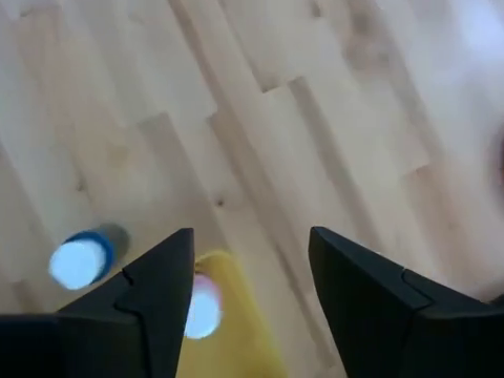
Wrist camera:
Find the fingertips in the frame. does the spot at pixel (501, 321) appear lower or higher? lower
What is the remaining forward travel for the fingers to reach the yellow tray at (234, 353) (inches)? 5.3
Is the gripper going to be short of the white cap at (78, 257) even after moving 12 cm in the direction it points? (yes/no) no
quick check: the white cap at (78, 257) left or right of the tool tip left
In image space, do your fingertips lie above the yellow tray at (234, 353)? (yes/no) yes
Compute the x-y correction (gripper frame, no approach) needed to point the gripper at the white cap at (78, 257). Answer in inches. 3.8 to the left; 2.0 down
